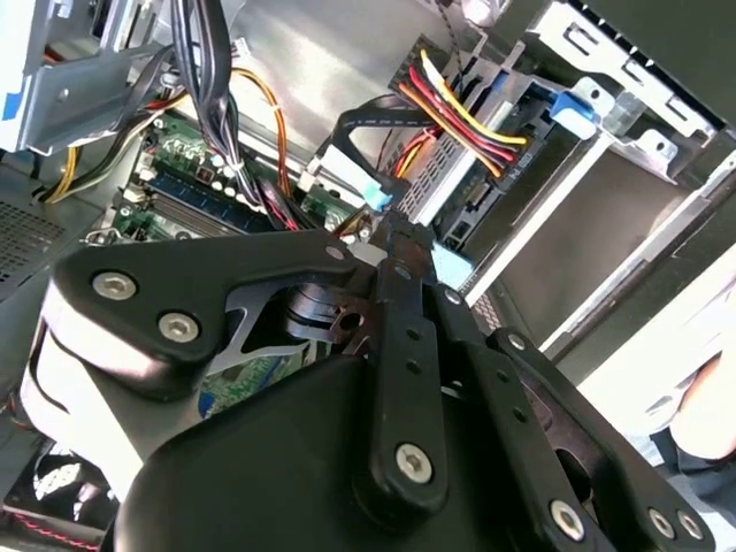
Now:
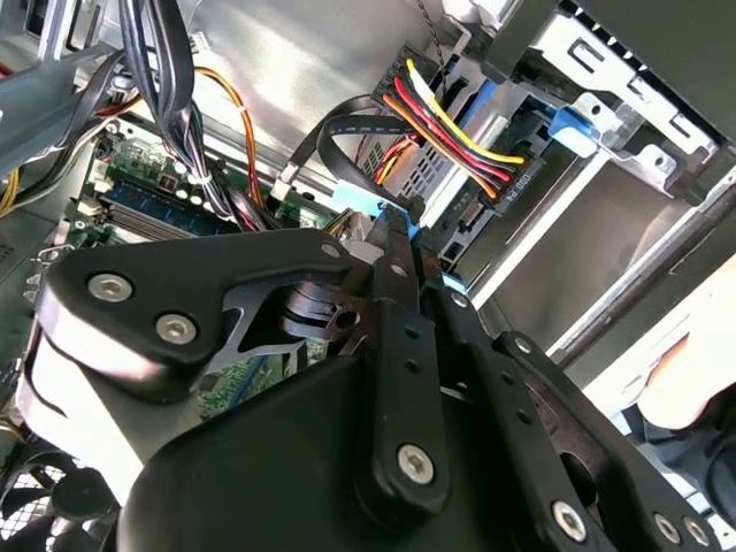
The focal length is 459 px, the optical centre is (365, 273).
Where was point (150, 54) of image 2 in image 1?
[194, 48]
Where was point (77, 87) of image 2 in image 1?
[130, 83]
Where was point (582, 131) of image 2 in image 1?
[582, 114]
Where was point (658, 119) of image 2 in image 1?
[654, 101]
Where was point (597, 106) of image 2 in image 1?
[596, 90]
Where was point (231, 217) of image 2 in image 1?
[261, 207]
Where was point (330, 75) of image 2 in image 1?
[358, 79]
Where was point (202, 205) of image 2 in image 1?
[236, 196]
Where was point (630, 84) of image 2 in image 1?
[625, 67]
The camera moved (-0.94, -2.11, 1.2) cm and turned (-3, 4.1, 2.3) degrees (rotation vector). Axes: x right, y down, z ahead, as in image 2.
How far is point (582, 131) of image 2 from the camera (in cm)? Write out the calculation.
In image 1: (582, 114)
Lens distortion: small
Without the rotation = (582, 114) rotated by (3, -4.1, -2.3) degrees = (540, 84)
Disparity in y = 84 - 131 = -47 px
Pixels from centre = 84 - 273 = -189 px
Depth = (focal length · move down - pixels from centre · move ahead) / disparity = (459 · (-2.11) - (-189) · 1.2) / (-47) = (-968.49 - (-226.8)) / (-47) = -741.69 / (-47) = 15.8 cm
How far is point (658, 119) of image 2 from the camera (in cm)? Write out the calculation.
In image 1: (654, 101)
Lens distortion: small
Without the rotation = (654, 101) rotated by (3, -4.1, -2.3) degrees = (608, 70)
Disparity in x = 608 - 658 = -50 px
Pixels from centre = 608 - 365 = 243 px
Depth = (focal length · move right - pixels from centre · move ahead) / disparity = (459 · (-0.94) - 243 · 1.2) / (-50) = (-431.46 - 291.6) / (-50) = -723.06 / (-50) = 14.5 cm
